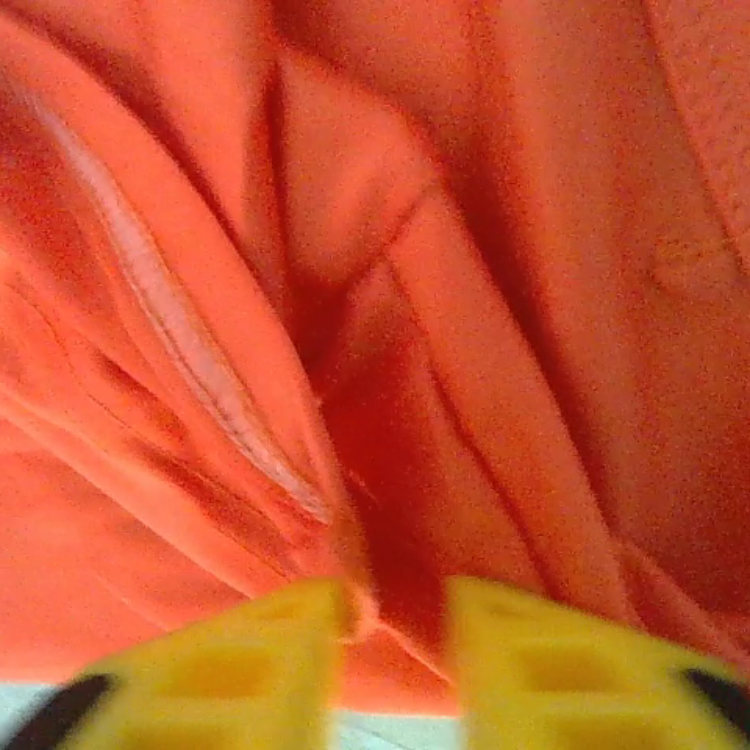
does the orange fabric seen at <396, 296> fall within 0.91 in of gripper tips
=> no
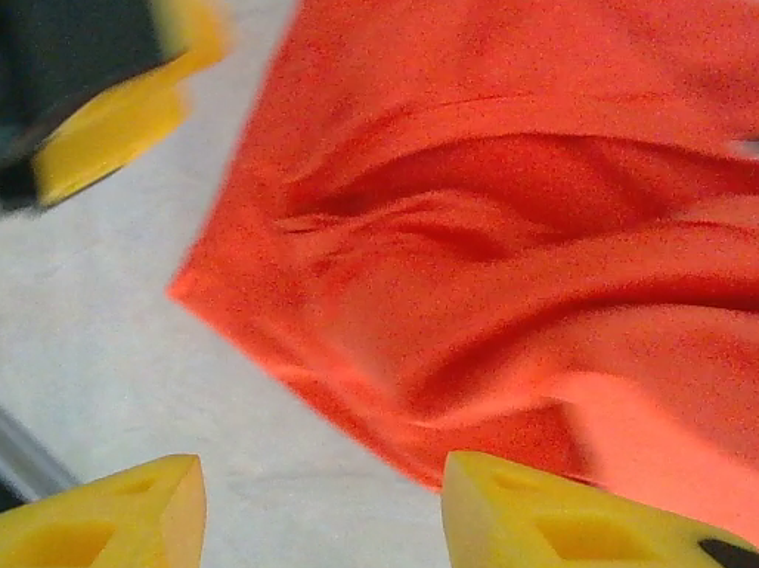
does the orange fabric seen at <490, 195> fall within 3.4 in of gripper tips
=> no
